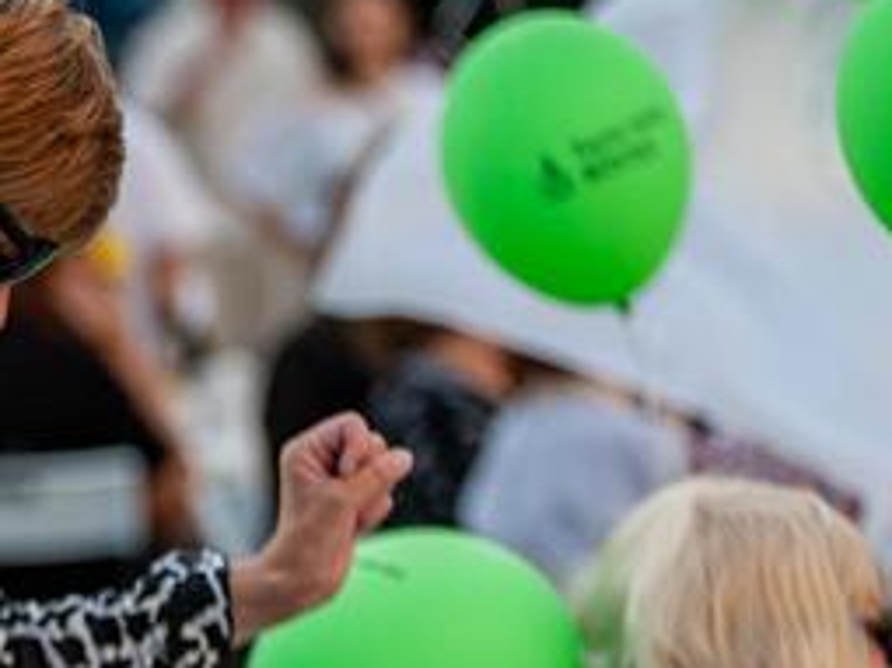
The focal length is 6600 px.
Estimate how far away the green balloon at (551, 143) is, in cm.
729.6
